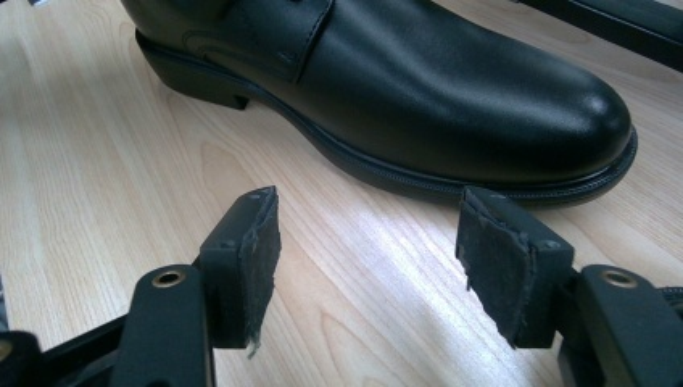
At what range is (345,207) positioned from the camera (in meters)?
0.177

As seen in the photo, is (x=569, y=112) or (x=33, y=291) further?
(x=33, y=291)

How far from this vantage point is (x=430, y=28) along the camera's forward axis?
149 millimetres

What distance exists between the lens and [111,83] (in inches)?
10.15

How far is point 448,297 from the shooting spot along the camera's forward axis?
14.8 centimetres

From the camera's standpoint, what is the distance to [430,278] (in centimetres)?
15.3

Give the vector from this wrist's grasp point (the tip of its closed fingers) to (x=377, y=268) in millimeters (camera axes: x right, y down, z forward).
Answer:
(8, 25, 47)

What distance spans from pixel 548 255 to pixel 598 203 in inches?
4.75

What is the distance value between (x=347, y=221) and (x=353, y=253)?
0.056ft

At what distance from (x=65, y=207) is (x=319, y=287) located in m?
0.163

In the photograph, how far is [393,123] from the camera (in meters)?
0.150

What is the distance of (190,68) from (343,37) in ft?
0.344

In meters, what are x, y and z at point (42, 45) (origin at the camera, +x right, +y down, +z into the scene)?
(-0.255, -0.127, 0.298)

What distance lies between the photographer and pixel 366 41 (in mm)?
149

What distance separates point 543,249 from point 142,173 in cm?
21.3

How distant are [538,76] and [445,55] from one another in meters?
0.038

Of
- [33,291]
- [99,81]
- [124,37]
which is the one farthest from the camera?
[124,37]

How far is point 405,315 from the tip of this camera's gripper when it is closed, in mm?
58

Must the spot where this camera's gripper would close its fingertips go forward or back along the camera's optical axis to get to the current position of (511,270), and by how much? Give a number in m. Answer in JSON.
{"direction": "back", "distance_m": 0.038}

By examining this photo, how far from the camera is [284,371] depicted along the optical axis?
143 millimetres

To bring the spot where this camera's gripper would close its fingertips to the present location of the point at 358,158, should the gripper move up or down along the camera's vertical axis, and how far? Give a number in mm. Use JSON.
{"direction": "up", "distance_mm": 25}

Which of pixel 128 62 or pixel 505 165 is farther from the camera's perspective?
pixel 128 62

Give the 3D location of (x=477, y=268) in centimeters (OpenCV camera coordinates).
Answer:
(3.4, 1.9, 8.7)

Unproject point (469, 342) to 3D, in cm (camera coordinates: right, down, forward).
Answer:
(5.2, 5.9, 13.9)

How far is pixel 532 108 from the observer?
0.440 ft

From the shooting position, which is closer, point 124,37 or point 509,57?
point 509,57

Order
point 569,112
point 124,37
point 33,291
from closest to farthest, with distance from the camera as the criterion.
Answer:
point 569,112, point 33,291, point 124,37
